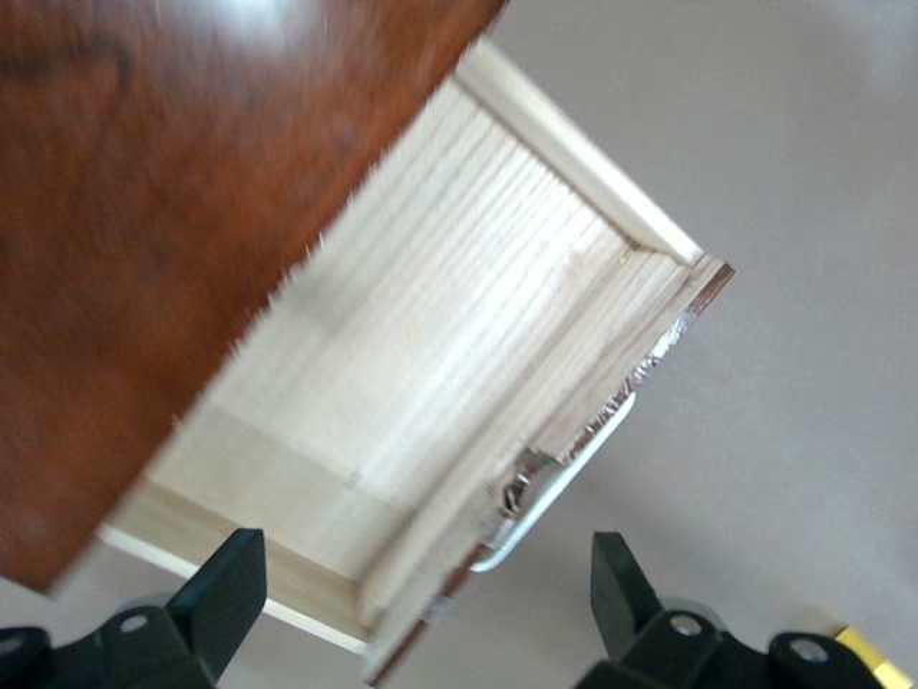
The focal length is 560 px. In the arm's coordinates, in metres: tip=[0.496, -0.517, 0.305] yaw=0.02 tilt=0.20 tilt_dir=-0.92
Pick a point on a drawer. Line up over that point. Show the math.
Drawer: pixel (431, 372)
Where the gripper would land: (410, 374)
Error right in the image ~ 0.013 m
Error up in the image ~ 0.001 m
Image right, in the arm's axes = (cos(yaw), sin(yaw)) = (cos(0.02), sin(0.02)) = (1.000, 0.020)
Image up, in the arm's axes = (-sin(yaw), cos(yaw)) = (-0.020, 1.000)
Move = error right * image right + error up * image up = 0.013 * (1.000, 0.020) + 0.001 * (-0.020, 1.000) = (0.013, 0.001) m
Goal = tip + move = (0.496, -0.517) + (0.013, 0.001) = (0.509, -0.516) m
Distance to move = sqrt(0.013**2 + 0.001**2) = 0.013 m
Lined up before moving (within 0.02 m)? 0.013 < 0.02, so yes
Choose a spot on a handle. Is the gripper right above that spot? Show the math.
Handle: pixel (558, 481)
Where the gripper would land: (410, 374)
Error right in the image ~ 0.087 m
Error up in the image ~ -0.062 m
Image right, in the arm's axes = (cos(yaw), sin(yaw)) = (cos(0.02), sin(0.02)) = (1.000, 0.020)
Image up, in the arm's axes = (-sin(yaw), cos(yaw)) = (-0.020, 1.000)
Move = error right * image right + error up * image up = 0.087 * (1.000, 0.020) + (-0.062) * (-0.020, 1.000) = (0.088, -0.060) m
Goal = tip + move = (0.496, -0.517) + (0.088, -0.060) = (0.584, -0.577) m
Distance to move = sqrt(0.088**2 + (-0.060)**2) = 0.107 m
Lined up (within 0.02 m)? 0.107 >= 0.02, so no
